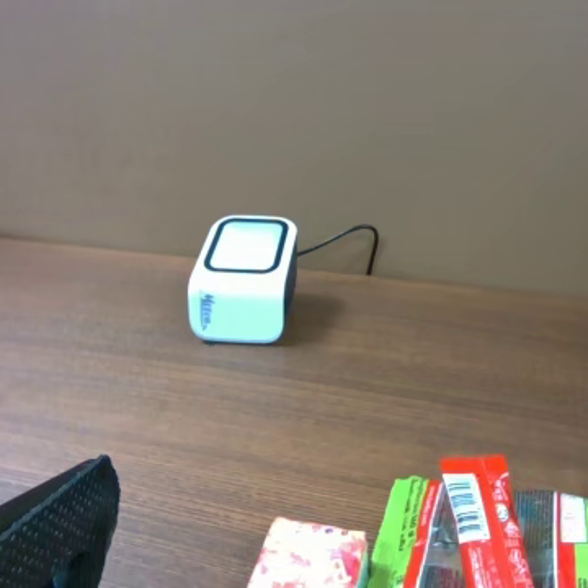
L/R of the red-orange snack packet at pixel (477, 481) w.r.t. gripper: right
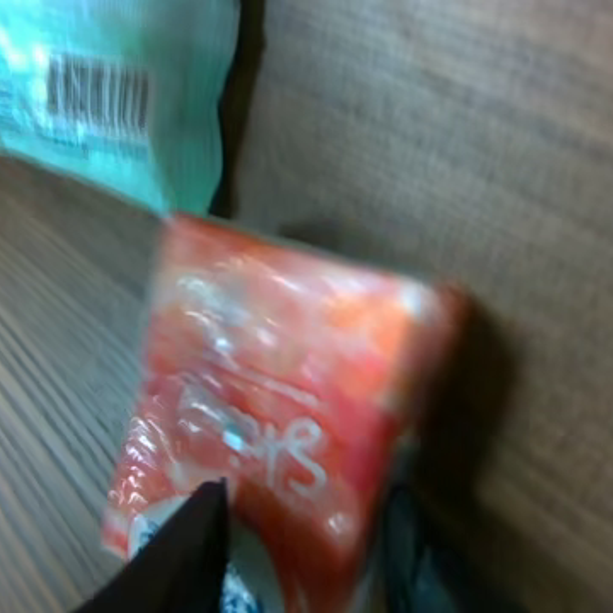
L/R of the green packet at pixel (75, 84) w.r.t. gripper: left
